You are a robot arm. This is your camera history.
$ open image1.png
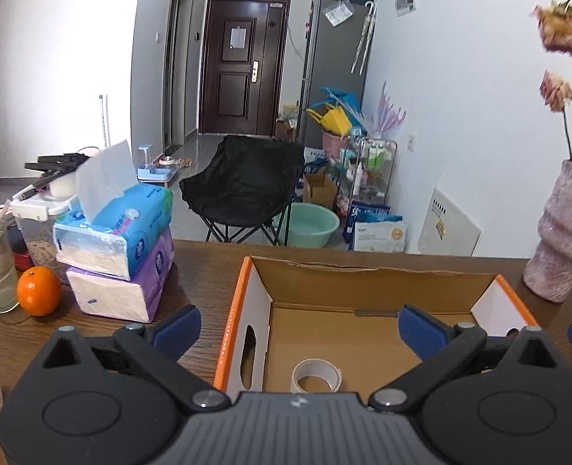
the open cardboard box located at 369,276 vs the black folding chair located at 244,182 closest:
open cardboard box
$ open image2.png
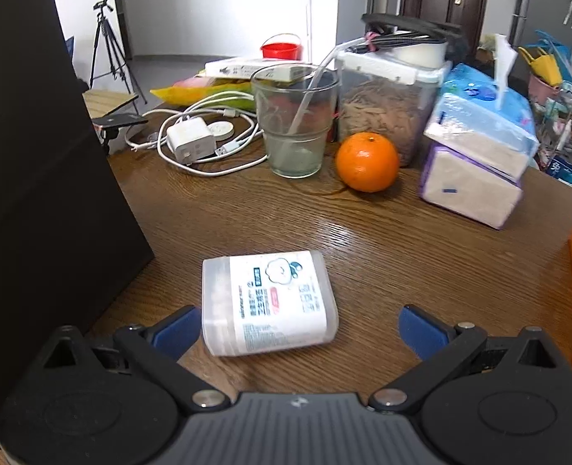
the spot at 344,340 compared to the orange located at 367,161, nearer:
spot at 344,340
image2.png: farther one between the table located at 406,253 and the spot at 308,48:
spot at 308,48
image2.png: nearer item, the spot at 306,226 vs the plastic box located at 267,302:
plastic box located at 267,302
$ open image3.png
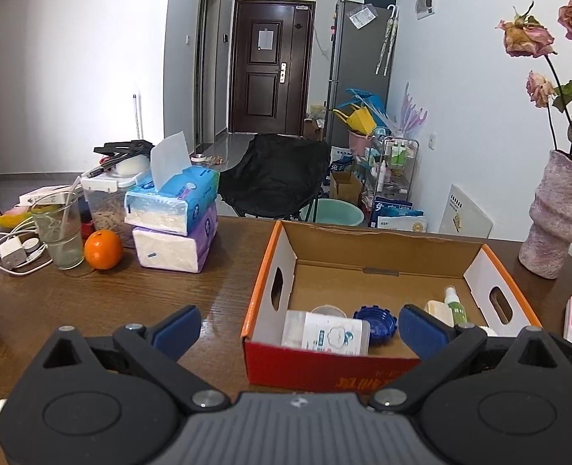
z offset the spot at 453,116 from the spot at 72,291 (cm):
101.3
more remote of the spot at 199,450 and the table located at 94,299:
table located at 94,299
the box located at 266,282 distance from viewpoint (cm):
32.9
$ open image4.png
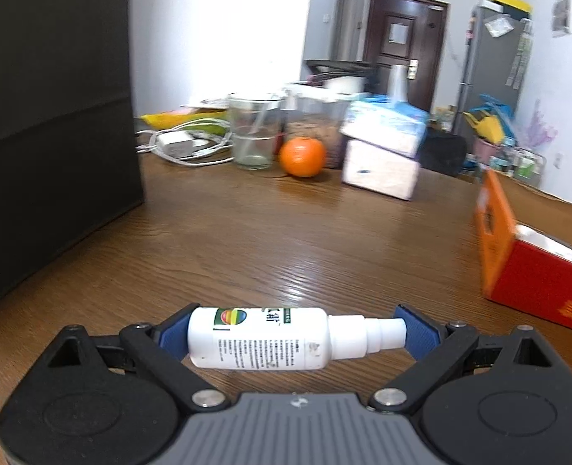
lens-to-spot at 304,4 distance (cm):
209.3
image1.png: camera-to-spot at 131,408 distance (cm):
5.1
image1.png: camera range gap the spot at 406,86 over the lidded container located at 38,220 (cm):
139.0
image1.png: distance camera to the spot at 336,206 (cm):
212.7
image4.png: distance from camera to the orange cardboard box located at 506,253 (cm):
22.0
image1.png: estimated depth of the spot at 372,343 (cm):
32.7
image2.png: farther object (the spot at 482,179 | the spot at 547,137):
spot at 547,137
